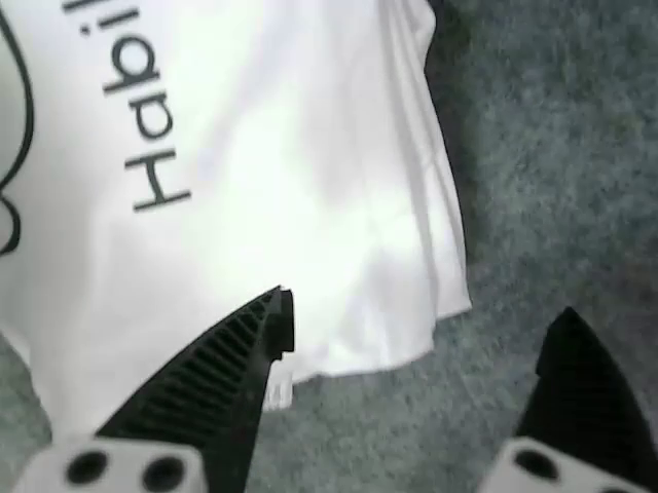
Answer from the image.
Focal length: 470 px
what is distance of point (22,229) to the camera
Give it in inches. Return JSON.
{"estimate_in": 6.9}
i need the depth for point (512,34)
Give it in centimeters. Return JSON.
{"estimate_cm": 13.7}
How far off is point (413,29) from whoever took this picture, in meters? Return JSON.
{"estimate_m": 0.138}
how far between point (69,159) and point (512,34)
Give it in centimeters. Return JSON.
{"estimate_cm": 15.0}
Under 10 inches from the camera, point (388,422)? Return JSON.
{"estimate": true}
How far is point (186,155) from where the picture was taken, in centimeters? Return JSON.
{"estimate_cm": 15.8}
